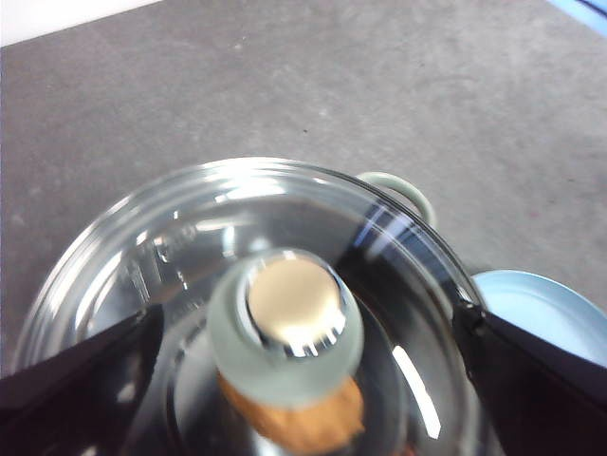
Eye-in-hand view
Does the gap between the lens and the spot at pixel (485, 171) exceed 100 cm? Nope.
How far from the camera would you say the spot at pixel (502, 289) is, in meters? 0.414 m.
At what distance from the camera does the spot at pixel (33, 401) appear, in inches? 3.1 in.
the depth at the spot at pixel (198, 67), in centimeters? 52.3 cm.
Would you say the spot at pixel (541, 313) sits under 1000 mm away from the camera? Yep.
